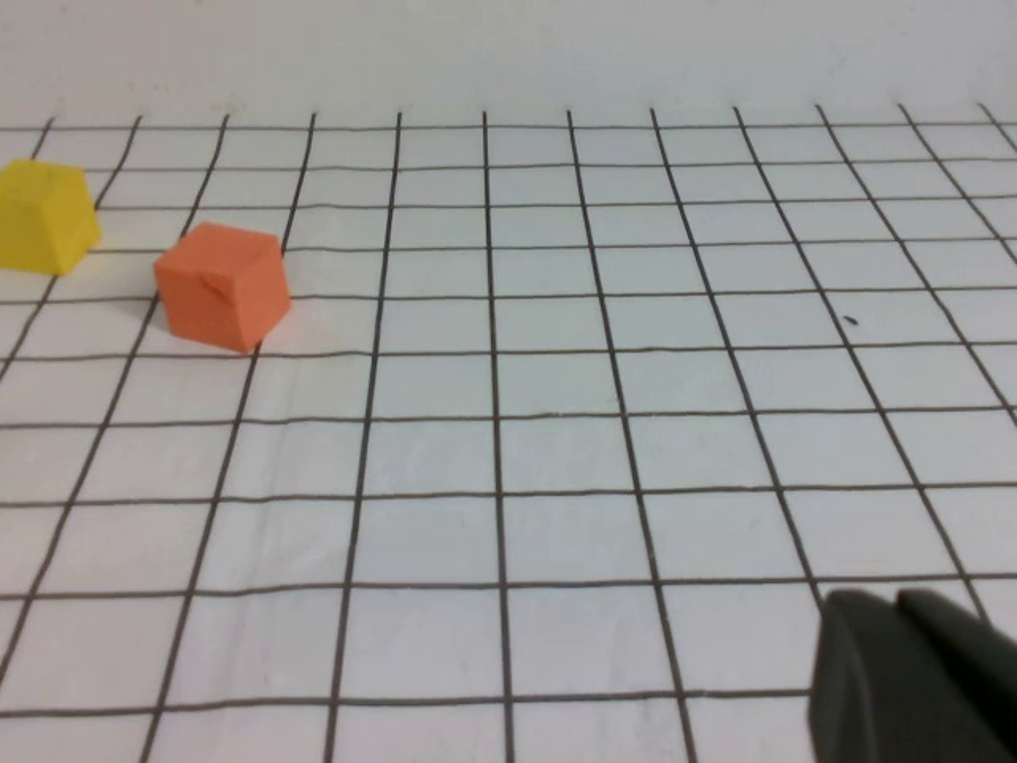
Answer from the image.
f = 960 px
(1) How far does the cube located at (224,286) sit from the yellow block located at (40,215)?
a) 8.5 cm b) 5.6 cm
Solution: a
(2) Ignore everything else; how wide is the cube?
a) 2.3 cm b) 4.6 cm
Solution: b
(3) Can you tell how far the cube is from the camera?
a) 31.7 cm b) 59.0 cm
Solution: a
(4) What distance separates the yellow block from the camera?
a) 163.0 cm b) 353.0 cm c) 75.3 cm d) 34.7 cm
Solution: d
